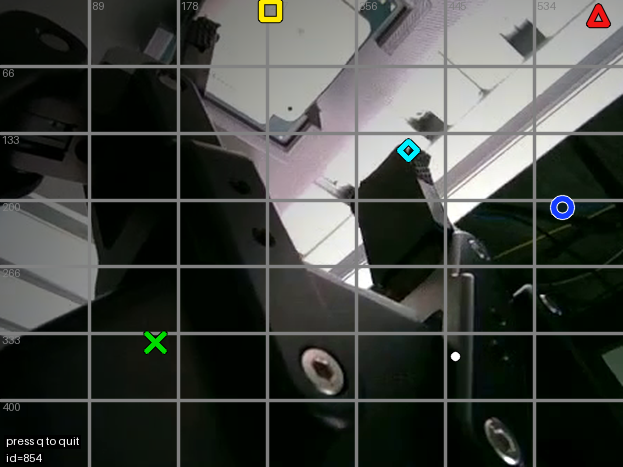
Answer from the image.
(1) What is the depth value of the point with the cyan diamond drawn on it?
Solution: 16.4 cm
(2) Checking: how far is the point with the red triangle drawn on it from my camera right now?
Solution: 17.9 cm
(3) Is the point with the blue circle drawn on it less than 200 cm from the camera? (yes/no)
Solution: Yes
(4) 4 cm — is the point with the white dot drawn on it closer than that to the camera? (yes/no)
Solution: No
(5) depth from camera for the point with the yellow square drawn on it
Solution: 15.7 cm
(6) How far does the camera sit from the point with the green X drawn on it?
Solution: 6.9 cm
